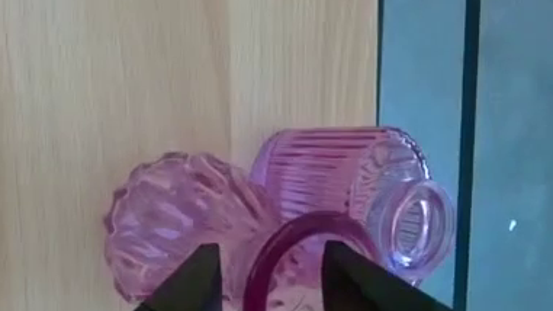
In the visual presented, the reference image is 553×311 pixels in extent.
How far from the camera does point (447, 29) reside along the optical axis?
1.556 metres

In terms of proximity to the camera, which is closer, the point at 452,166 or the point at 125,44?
the point at 125,44

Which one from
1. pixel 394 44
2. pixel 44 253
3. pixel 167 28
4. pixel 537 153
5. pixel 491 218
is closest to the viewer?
pixel 44 253

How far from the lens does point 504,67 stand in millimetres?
1710

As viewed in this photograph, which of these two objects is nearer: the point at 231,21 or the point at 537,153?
the point at 231,21

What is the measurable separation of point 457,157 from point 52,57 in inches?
62.25

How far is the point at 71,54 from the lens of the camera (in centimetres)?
17.6

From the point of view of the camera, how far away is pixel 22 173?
0.543 ft

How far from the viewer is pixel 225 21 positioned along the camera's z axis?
0.211 m

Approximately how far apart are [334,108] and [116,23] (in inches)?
4.39

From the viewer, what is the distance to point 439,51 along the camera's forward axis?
1.540m

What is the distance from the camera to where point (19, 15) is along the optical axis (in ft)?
0.543

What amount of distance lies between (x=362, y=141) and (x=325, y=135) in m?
0.022

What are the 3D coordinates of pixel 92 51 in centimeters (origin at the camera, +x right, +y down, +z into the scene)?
(-7.1, -4.0, 18.0)

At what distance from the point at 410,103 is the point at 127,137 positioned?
1377mm

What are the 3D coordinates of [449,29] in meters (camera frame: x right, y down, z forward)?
(0.524, -0.382, 1.560)

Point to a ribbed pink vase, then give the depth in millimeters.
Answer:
(360,191), 166 millimeters

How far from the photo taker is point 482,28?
1.643 metres
